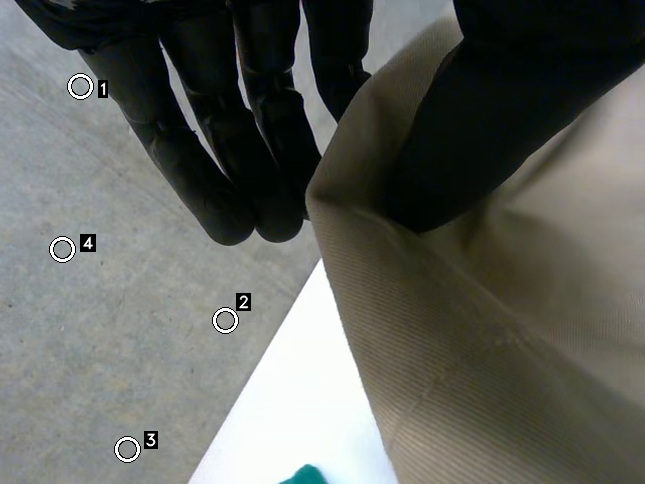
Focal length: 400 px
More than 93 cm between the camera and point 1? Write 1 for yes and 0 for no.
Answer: 0
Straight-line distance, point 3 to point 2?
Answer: Roughly 24.5 cm
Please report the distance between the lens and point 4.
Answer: Roughly 56.9 cm
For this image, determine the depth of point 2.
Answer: Roughly 70.2 cm
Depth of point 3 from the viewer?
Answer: Roughly 61.2 cm
